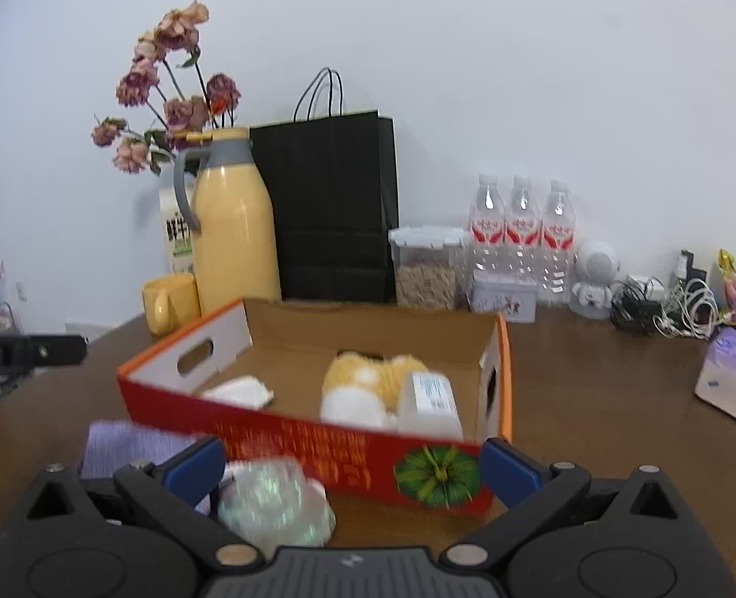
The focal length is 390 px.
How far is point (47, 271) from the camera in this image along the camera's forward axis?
1.112 m

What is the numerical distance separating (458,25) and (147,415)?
0.764 meters

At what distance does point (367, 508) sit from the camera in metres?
0.249

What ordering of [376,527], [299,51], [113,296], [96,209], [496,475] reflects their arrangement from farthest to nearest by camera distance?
[113,296], [96,209], [299,51], [376,527], [496,475]

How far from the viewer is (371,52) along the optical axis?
2.109 feet

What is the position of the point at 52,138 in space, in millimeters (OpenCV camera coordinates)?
(-1049, -593, 929)

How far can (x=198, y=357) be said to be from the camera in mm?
416

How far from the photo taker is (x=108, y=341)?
561mm

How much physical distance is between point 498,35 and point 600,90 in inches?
8.09

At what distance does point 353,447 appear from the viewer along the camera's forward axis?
0.239 meters

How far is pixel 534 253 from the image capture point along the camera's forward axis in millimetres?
627

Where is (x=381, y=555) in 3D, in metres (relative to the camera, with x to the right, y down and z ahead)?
(0.002, 0.040, 0.052)

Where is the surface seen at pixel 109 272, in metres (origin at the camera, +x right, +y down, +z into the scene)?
(-0.775, -0.102, 1.000)

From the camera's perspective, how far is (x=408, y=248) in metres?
0.611

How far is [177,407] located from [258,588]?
0.907 feet

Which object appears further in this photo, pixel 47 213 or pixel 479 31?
pixel 47 213

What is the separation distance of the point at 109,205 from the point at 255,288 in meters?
0.702

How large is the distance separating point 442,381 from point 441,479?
0.084 meters

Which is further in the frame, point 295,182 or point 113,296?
point 113,296

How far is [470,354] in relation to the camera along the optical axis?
1.436ft

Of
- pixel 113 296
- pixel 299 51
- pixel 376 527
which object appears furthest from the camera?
pixel 113 296

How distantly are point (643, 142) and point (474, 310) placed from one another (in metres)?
0.469

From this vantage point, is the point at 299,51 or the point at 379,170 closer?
the point at 379,170
